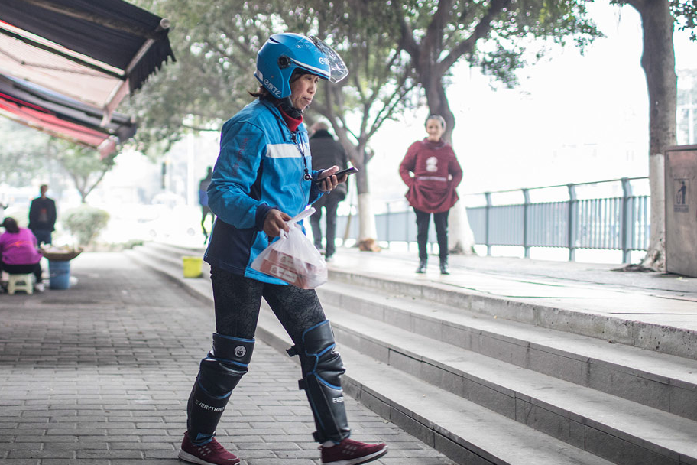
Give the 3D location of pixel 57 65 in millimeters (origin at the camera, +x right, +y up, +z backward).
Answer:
(-4094, 2353, -11924)

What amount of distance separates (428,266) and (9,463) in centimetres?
903

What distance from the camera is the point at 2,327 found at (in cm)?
929

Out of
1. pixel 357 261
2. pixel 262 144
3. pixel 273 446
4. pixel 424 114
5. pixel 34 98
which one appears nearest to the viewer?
pixel 262 144

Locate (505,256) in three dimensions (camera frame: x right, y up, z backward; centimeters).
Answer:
(301, -46, -1667)

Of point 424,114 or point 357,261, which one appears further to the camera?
point 424,114

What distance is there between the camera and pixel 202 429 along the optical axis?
163 inches

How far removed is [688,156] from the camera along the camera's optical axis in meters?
8.83

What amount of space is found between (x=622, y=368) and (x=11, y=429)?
3329 mm

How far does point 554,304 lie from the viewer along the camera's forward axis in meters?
6.25

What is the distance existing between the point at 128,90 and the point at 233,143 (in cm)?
715

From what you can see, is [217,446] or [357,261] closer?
[217,446]

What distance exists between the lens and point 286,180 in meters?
4.01

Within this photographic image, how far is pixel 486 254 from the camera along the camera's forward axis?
19.4 meters

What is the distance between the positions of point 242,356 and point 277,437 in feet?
3.31

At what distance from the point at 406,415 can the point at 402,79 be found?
62.1 feet

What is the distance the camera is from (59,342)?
27.4ft

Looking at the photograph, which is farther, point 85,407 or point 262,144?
point 85,407

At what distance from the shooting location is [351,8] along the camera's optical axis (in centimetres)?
1813

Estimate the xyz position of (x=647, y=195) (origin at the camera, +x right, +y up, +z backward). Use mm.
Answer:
(4510, 561, -13214)

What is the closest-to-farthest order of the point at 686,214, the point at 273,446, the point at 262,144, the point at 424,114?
1. the point at 262,144
2. the point at 273,446
3. the point at 686,214
4. the point at 424,114

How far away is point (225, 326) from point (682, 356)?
2447 millimetres

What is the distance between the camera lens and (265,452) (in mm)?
4544
